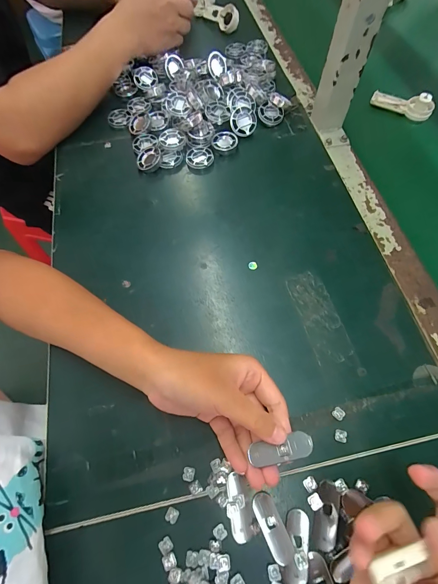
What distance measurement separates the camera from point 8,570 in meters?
0.195

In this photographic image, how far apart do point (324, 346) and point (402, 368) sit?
80mm

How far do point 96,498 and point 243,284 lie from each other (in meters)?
0.252

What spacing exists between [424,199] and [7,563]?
89.0 cm

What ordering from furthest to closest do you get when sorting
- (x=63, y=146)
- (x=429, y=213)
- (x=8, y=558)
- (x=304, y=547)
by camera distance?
1. (x=429, y=213)
2. (x=63, y=146)
3. (x=304, y=547)
4. (x=8, y=558)

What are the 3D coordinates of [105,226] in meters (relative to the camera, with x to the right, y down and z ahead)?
(-0.152, -0.088, 0.386)

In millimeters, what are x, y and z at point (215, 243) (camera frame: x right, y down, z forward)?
(-4, -62, 369)

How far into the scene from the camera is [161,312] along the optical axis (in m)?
0.332

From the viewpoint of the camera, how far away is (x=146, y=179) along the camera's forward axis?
1.390ft

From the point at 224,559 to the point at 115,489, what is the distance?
10.9cm

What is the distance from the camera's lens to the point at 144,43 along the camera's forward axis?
0.501m

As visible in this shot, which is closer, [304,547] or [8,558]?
[8,558]

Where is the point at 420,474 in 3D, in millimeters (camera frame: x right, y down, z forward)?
(133, 121, 191)

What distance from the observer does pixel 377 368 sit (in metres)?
0.295

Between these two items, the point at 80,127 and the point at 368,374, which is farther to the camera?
the point at 80,127

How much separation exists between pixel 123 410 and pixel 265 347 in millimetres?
158

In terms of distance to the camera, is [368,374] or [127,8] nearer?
[368,374]

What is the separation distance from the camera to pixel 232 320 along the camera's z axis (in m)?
0.324

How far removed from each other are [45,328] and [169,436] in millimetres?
158

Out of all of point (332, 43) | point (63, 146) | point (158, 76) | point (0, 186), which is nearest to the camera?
point (332, 43)

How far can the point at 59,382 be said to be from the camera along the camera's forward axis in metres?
0.295

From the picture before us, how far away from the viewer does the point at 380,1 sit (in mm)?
315

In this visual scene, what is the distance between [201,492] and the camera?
25.7 centimetres
